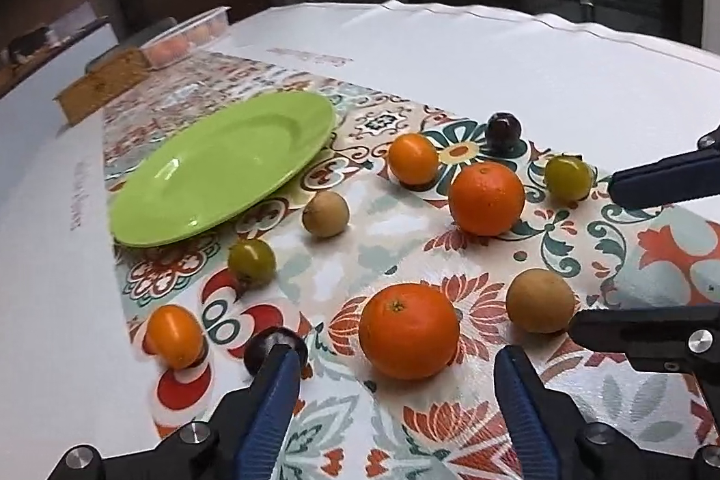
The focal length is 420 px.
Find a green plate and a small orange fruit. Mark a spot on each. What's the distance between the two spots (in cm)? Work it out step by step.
Green plate: at (236, 156), depth ≈ 35.5 cm
Small orange fruit: at (410, 331), depth ≈ 15.6 cm
Difference in the image plane ≈ 18.8 cm
Depth difference = 35.5 - 15.6 = 19.9 cm
Straight-line distance = sqrt(difference in the image plane^2 + depth difference^2) = sqrt(18.8^2 + 19.9^2) = 27.4 cm
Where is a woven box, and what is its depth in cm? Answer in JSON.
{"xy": [126, 69], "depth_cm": 84.4}
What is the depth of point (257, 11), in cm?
221.9
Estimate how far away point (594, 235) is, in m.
0.21
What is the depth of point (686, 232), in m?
0.19
